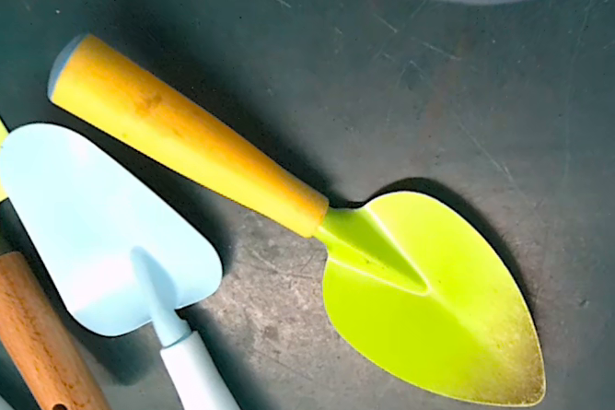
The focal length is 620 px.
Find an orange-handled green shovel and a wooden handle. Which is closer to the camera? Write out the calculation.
Orange-handled green shovel: pixel (424, 300), depth ~ 25.8 cm
Wooden handle: pixel (98, 86), depth ~ 20.5 cm
Compare the depths: 20.5 < 25.8
Closer to the camera: wooden handle
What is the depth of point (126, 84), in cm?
20.8
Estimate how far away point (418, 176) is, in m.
0.245
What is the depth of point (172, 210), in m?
0.244
